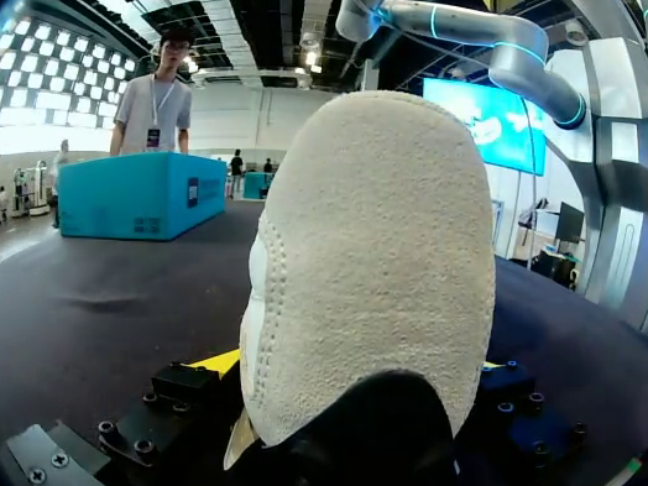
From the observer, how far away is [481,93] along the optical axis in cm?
148.2

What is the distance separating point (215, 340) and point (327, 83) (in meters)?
7.52

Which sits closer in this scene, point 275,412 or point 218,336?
point 275,412

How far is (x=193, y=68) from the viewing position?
4897 millimetres

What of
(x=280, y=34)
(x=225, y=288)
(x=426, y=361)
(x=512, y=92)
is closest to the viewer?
(x=426, y=361)

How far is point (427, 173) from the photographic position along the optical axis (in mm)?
56

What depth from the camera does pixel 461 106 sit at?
63.10 inches

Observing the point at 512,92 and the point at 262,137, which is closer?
the point at 512,92

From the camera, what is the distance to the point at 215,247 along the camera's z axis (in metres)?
0.36

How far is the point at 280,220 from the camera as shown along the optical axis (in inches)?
2.44

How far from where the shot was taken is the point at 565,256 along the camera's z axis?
165.6 cm

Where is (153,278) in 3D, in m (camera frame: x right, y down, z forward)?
(-0.181, 0.036, 0.233)

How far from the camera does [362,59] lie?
5.00 meters

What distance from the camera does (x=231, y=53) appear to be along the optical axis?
161.17 inches

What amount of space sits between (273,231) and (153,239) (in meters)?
0.39

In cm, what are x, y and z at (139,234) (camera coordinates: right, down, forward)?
(-30.4, -1.7, 35.1)

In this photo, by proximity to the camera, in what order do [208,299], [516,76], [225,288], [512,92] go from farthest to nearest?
[512,92]
[516,76]
[225,288]
[208,299]

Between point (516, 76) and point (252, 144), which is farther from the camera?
point (252, 144)

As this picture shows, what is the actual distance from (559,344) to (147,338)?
0.34m

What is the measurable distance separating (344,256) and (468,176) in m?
0.04

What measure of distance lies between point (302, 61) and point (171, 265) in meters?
6.49

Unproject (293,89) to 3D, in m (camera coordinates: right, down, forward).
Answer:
(-0.885, -4.120, 6.156)

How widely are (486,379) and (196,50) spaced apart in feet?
21.49
